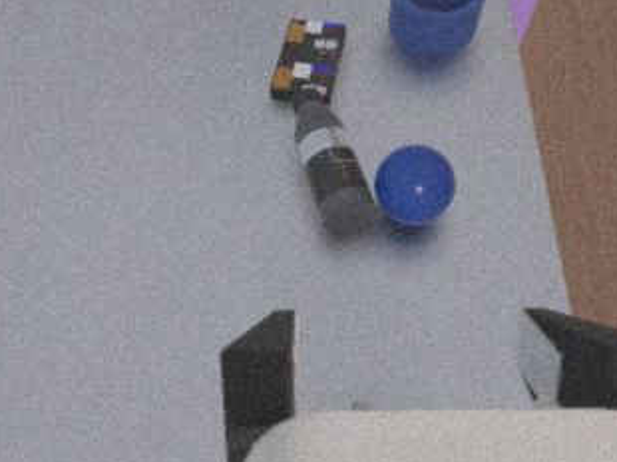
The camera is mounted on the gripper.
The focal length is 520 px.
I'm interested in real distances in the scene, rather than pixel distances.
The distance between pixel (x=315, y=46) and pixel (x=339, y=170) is 7.0 inches.
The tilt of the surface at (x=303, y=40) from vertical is 90°.
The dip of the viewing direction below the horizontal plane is 63°.
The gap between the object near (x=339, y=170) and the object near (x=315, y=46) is 0.3 inches.
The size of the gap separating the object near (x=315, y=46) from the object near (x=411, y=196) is 4.0 inches.
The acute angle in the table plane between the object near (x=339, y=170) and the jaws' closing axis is 74°.
